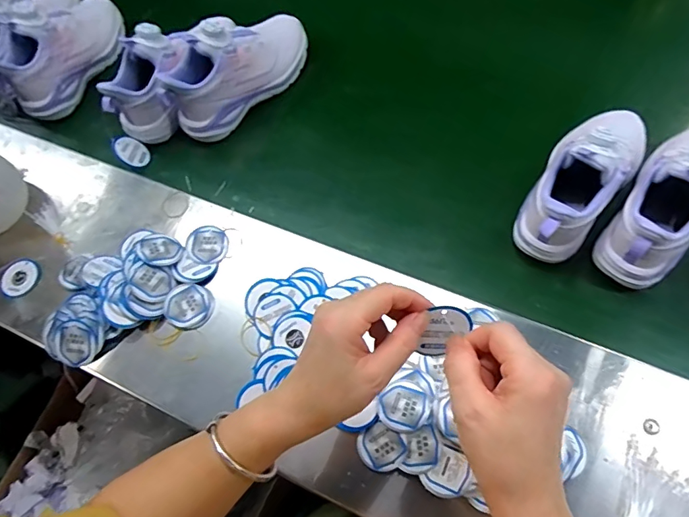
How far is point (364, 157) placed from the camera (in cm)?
59.8

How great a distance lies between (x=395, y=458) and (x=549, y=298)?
244 mm

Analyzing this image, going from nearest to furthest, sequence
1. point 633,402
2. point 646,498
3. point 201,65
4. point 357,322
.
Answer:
point 357,322 → point 646,498 → point 633,402 → point 201,65

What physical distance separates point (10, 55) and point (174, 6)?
1.418ft

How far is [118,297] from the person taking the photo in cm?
50.7

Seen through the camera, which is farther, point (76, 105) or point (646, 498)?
point (76, 105)

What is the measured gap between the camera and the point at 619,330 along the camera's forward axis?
47.6 cm

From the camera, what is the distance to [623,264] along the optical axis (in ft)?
1.52

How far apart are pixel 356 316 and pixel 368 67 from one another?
0.48 metres

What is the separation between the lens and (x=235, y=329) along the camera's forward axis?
1.628 ft

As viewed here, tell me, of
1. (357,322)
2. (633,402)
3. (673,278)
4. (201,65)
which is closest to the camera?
(357,322)

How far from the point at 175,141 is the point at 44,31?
0.20 metres

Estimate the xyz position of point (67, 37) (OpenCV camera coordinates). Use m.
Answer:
(-0.363, -0.288, 0.643)

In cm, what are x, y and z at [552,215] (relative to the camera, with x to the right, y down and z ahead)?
(20.0, -4.0, 44.8)

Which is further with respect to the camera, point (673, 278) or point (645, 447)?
point (673, 278)

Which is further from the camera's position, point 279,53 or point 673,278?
point 279,53

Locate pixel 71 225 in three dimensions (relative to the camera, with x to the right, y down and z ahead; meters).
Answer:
(-0.333, -0.038, 0.583)

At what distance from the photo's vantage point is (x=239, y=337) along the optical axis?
49.6 cm

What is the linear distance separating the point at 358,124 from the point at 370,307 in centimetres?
37.8

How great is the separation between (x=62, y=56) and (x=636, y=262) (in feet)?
2.45

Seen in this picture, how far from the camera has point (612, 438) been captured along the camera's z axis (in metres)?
0.40

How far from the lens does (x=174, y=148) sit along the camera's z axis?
661 mm

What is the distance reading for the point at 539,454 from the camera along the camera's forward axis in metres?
0.25
